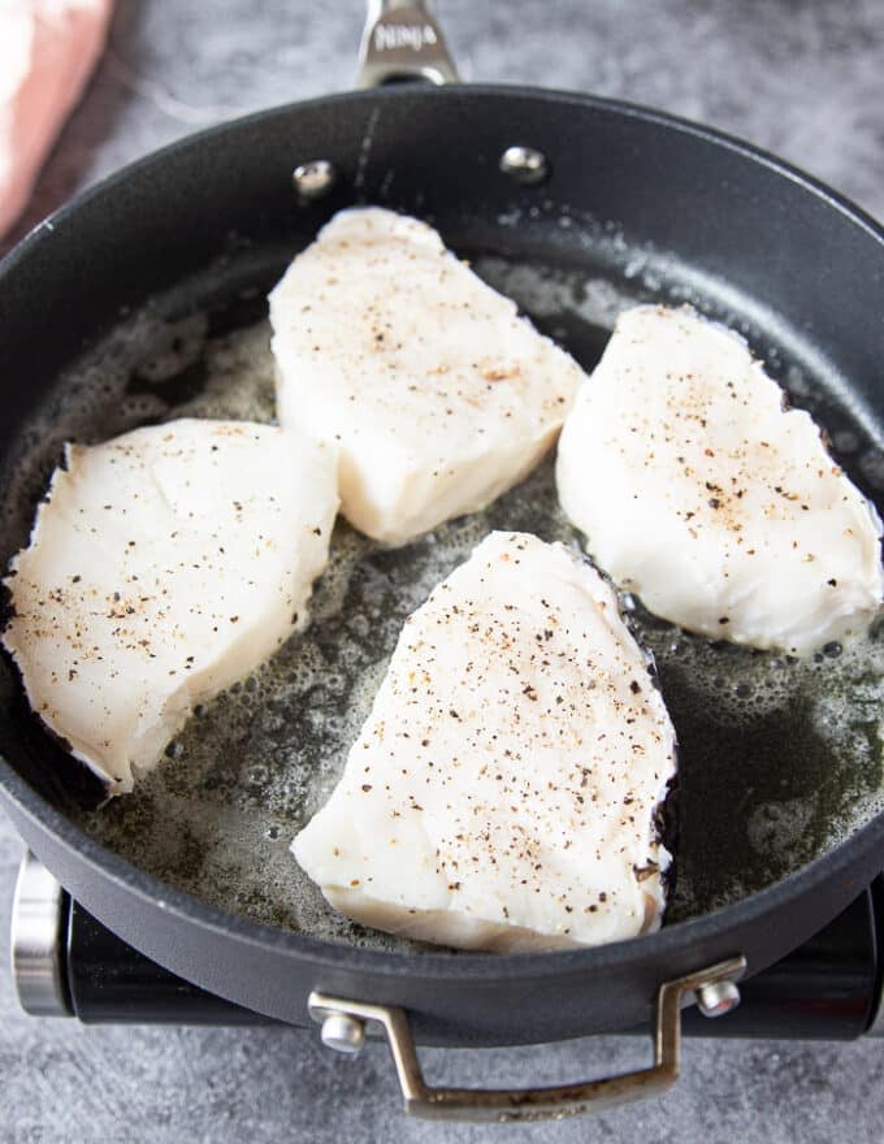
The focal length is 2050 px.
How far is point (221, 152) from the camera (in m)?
0.640
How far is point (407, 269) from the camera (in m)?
0.634
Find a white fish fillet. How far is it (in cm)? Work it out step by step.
Pixel: (503, 767)
Opposite edges: (453, 943), (566, 549)
Size in pixels = sqrt((566 - 453)^2 + (943 - 549)^2) = 410 px
Physical size: about 10.5 cm
Depth = focal length * physical size / size in pixels = 2050 * 10.5 / 410 = 52.5 cm
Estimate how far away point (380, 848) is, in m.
0.510
